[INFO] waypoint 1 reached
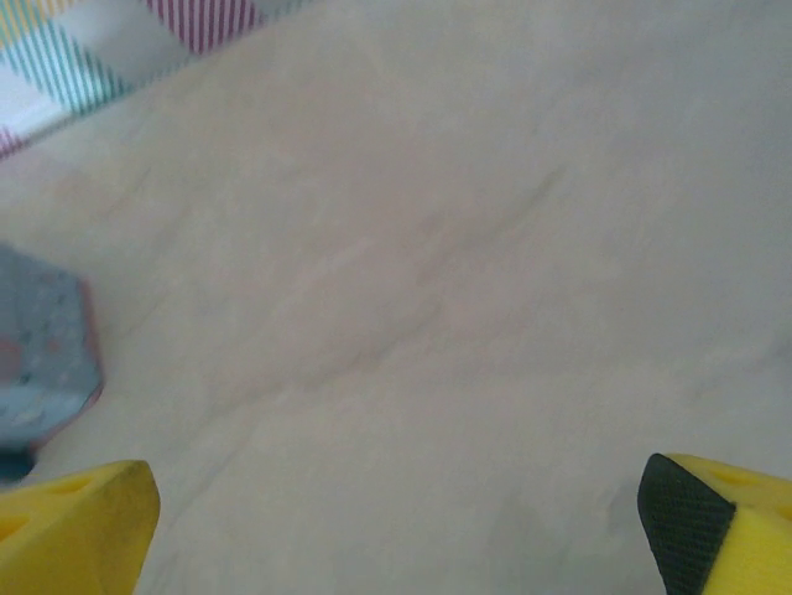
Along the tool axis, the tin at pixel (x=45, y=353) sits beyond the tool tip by 203 millimeters.
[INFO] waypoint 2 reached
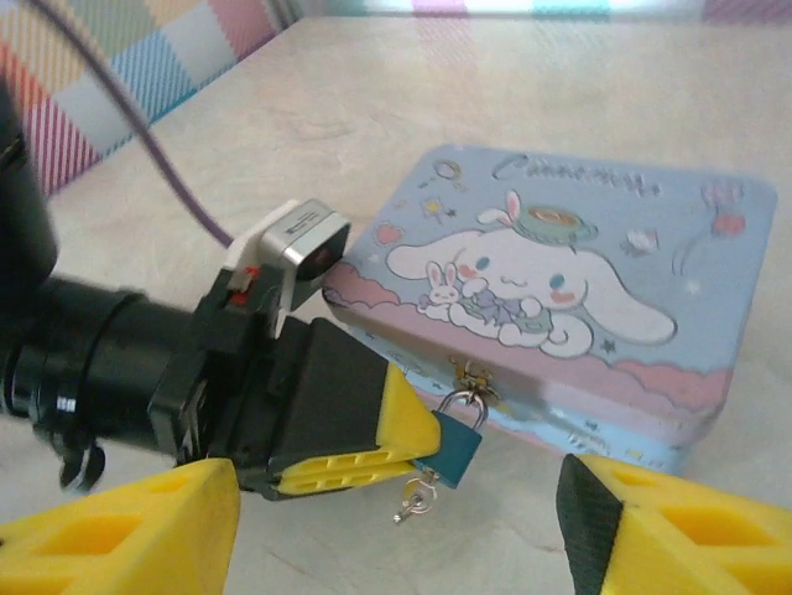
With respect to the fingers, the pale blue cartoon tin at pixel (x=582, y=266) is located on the right.
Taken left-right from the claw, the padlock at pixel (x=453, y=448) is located 24 millimeters right.
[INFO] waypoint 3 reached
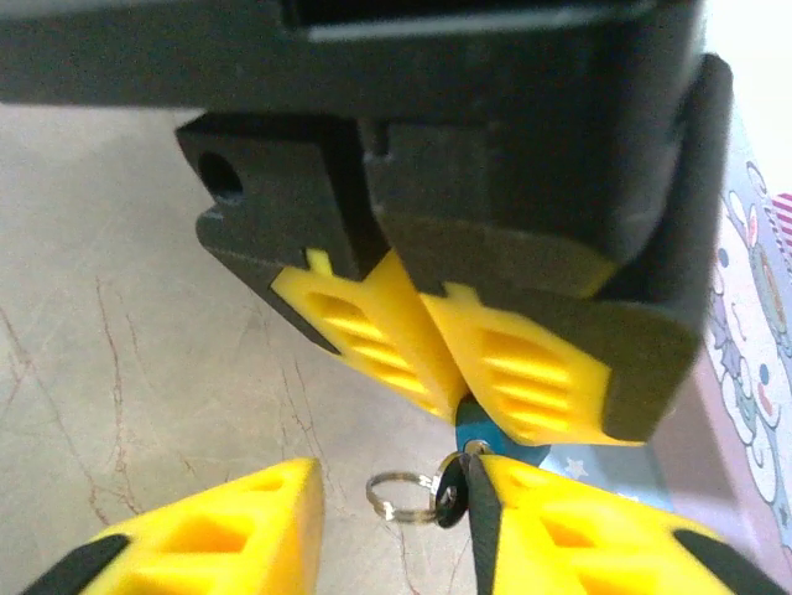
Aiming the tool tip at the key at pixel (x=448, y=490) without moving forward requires 9 millimeters right and 0 millimeters down.
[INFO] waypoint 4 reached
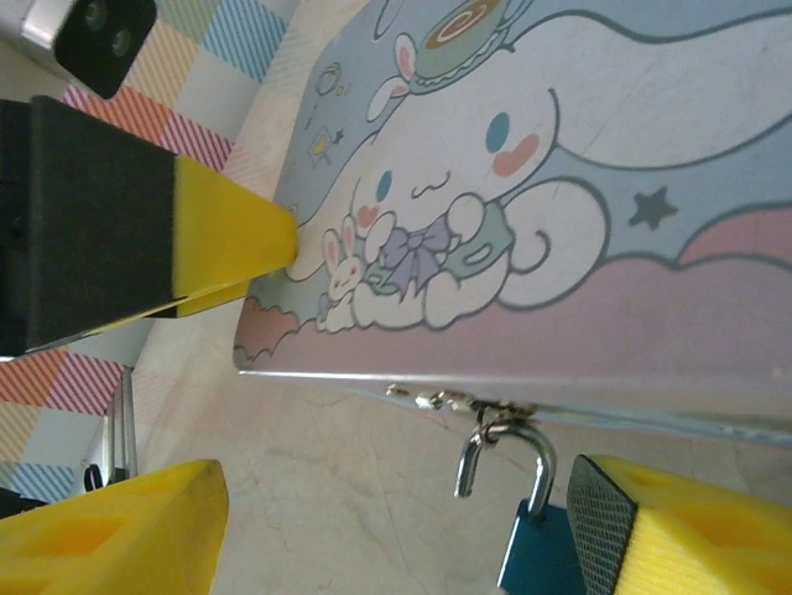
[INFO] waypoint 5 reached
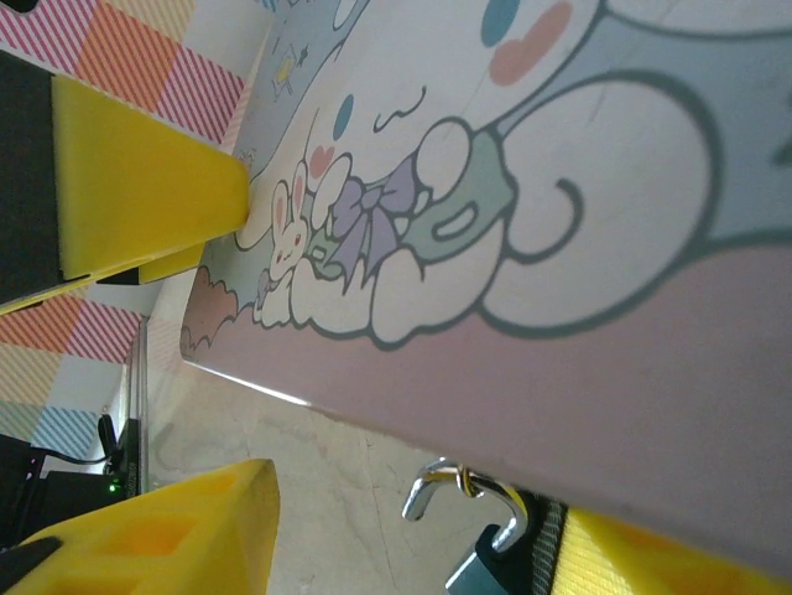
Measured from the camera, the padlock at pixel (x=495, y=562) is 92 millimeters away.
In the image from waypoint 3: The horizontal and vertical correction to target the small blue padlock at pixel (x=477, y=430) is 15 millimeters right and 8 millimeters up.
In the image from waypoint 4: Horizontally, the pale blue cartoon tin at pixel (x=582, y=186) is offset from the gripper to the right.
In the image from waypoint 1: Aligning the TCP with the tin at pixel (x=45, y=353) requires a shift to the left.
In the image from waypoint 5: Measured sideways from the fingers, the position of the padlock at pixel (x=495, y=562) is 19 millimeters right.
